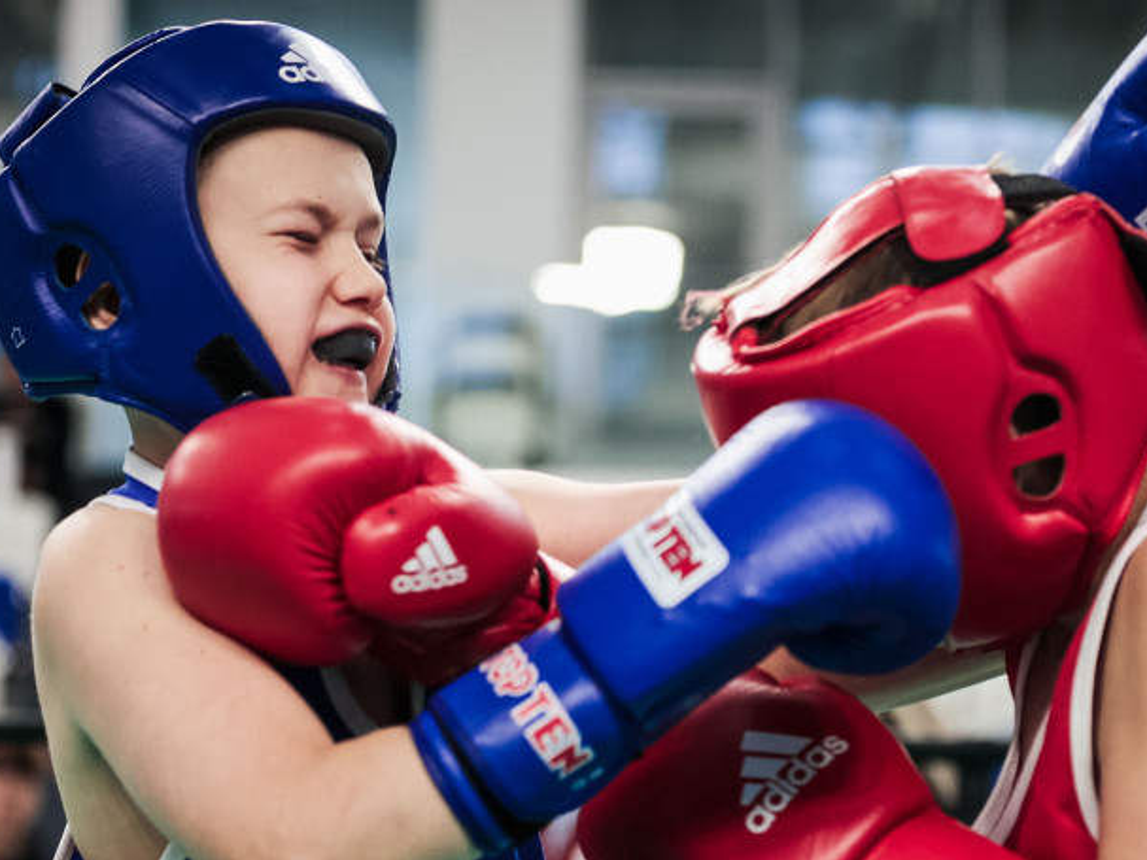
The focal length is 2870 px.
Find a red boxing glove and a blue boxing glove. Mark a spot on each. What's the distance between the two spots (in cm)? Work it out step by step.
Red boxing glove: pixel (815, 855), depth ≈ 132.0 cm
Blue boxing glove: pixel (703, 615), depth ≈ 124.3 cm
Offset in the image plane ≈ 12.1 cm
Depth offset = 132.0 - 124.3 = 7.7 cm
Total distance = sqrt(offset in the image plane^2 + depth offset^2) = sqrt(12.1^2 + 7.7^2) = 14.3 cm
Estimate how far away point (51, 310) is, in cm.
137.6
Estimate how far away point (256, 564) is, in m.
1.24
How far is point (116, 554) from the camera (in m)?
1.32
